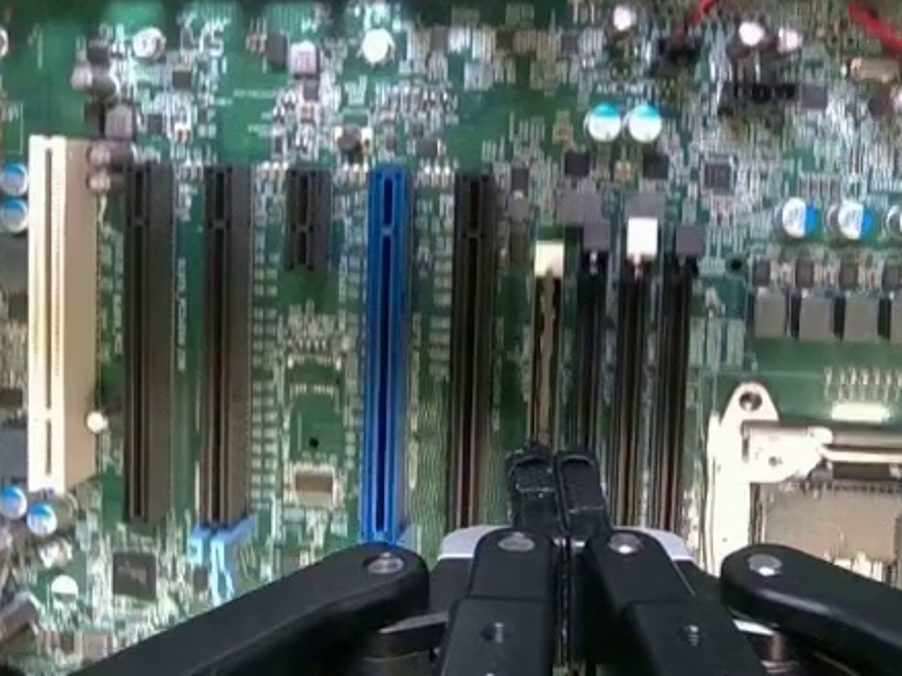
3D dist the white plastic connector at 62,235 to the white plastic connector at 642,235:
0.136 m
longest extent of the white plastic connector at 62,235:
0.084 m
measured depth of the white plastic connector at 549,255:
0.176 m
